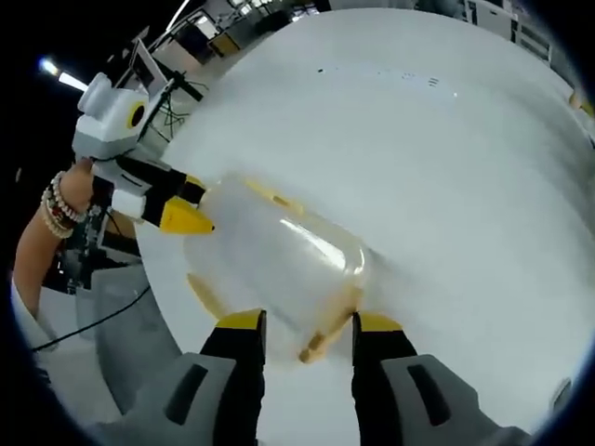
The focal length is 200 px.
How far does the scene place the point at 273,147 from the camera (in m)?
0.272

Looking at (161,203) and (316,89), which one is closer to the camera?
(161,203)

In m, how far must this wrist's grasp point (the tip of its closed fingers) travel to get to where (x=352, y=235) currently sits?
0.085

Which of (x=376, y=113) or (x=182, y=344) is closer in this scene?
(x=376, y=113)

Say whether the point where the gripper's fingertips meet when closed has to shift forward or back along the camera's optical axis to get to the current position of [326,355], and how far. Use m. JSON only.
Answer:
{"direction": "forward", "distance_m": 0.037}

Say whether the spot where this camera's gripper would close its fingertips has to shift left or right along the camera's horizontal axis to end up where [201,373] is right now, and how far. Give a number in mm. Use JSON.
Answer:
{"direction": "left", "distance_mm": 46}

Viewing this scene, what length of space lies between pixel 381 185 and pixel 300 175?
3.87 inches

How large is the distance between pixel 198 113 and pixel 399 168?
2.013 ft

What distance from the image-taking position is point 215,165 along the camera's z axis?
32.8 centimetres

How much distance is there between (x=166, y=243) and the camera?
1.120 ft

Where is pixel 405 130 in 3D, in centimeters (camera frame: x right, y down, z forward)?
(12.0, -11.5, 19.4)

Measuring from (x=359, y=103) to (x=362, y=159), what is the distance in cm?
10.2

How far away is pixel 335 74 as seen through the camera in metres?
0.274

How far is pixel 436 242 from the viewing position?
0.502 ft

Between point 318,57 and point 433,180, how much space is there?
0.378 metres

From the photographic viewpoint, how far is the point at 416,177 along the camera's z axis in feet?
0.579

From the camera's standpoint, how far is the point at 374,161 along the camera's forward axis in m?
0.201

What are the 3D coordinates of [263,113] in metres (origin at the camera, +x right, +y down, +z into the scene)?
(-0.077, -0.207, 0.315)

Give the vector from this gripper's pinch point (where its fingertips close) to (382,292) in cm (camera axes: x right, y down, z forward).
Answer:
(5.9, 0.5, 3.5)

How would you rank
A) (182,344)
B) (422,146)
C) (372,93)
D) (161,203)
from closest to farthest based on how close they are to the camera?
(161,203)
(422,146)
(372,93)
(182,344)

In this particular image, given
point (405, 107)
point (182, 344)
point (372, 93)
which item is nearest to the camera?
point (405, 107)

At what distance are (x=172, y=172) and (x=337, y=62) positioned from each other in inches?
13.92

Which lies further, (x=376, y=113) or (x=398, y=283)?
(x=376, y=113)

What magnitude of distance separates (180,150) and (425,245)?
0.594 meters

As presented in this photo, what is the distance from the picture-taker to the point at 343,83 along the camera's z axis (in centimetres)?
25.8

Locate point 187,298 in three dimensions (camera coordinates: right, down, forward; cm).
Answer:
(-19.7, 12.1, 27.1)

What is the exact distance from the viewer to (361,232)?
187 millimetres
